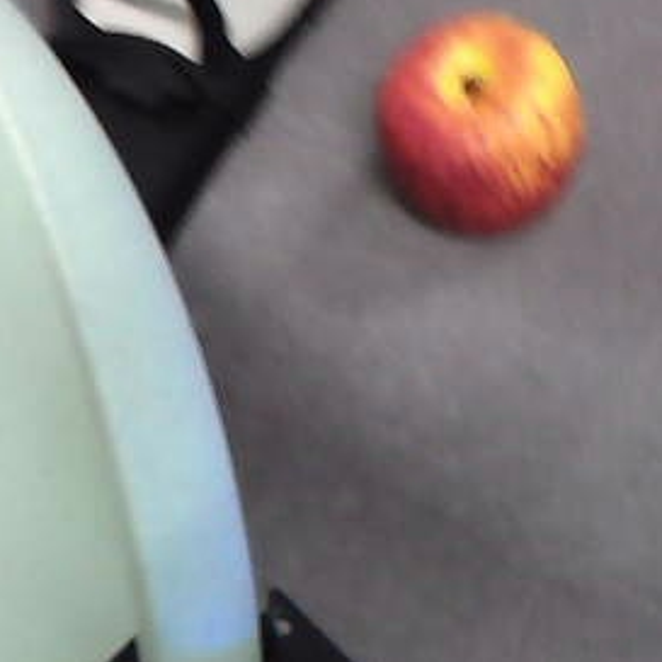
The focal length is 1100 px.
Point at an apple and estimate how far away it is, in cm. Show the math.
Position in the image: (483, 137)
Endpoints: (433, 27), (528, 218)
Apparent span = √((528 - 433)² + (218 - 27)²) = 213 px
Actual span ≈ 7.8 cm
Distance = focal length × actual span / apparent span = 1100 × 7.8 / 213 = 40.3 cm
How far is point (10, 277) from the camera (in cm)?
16.1
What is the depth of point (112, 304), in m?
0.097
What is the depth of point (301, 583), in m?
0.417
